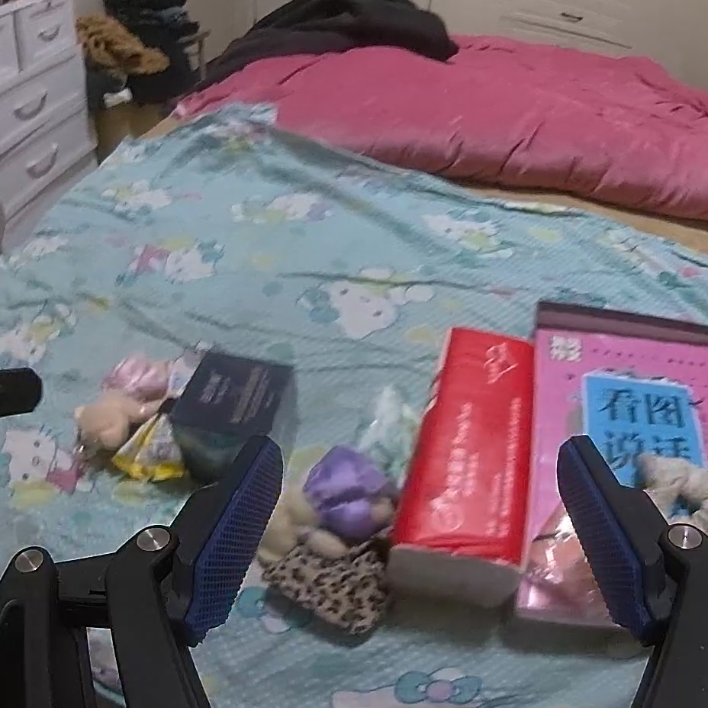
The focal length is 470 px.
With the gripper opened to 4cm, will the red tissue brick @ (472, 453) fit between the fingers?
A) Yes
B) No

B

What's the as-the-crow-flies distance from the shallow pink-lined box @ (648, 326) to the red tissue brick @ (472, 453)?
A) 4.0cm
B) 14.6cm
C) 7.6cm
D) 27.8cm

D

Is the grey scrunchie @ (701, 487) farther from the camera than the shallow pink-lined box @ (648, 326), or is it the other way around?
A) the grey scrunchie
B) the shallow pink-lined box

B

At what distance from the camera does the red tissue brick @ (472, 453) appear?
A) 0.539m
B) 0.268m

B

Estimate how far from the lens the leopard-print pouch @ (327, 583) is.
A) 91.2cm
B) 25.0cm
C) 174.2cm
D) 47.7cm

B

